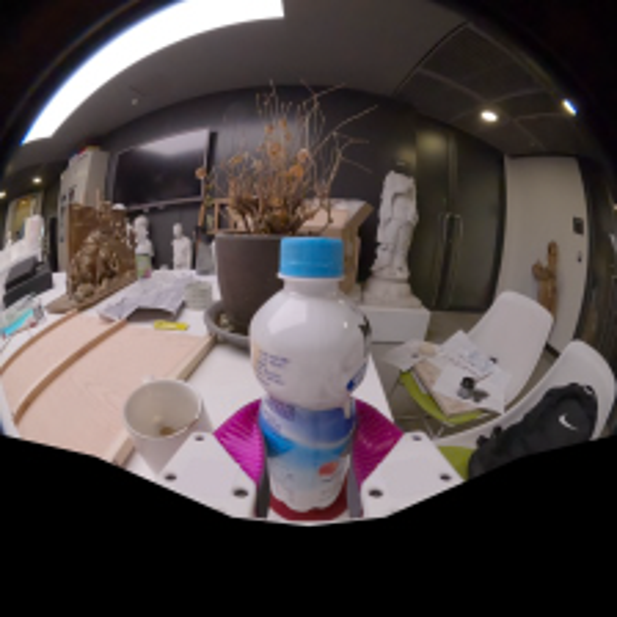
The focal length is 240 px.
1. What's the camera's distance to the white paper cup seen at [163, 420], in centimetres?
20.6 centimetres.
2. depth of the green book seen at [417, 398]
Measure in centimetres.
The depth is 74.0 centimetres.
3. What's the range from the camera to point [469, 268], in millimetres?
2907 millimetres, roughly.
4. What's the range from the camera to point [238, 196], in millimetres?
About 416 millimetres from the camera.
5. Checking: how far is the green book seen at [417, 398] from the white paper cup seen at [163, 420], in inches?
Estimated: 30.7 inches.
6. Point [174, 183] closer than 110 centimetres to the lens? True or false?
False
